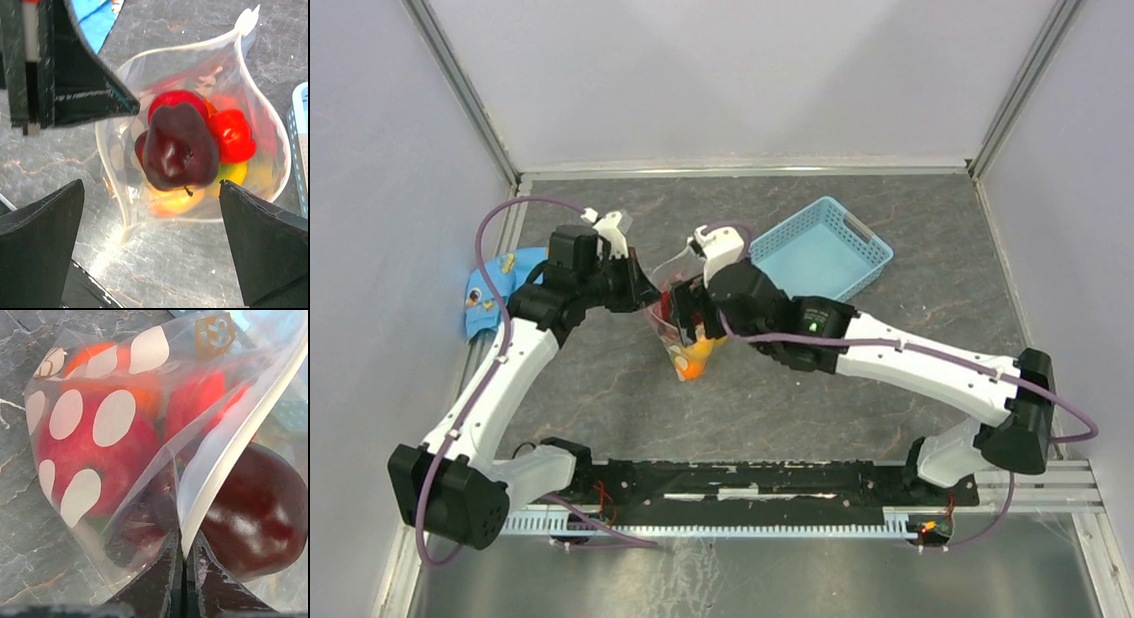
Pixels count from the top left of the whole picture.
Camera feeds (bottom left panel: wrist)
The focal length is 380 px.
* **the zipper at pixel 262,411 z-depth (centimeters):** 11.4
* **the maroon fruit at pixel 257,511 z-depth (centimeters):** 16.9
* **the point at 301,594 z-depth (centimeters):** 41.9
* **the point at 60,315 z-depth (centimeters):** 31.9
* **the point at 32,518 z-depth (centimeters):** 30.9
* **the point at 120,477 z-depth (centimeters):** 19.1
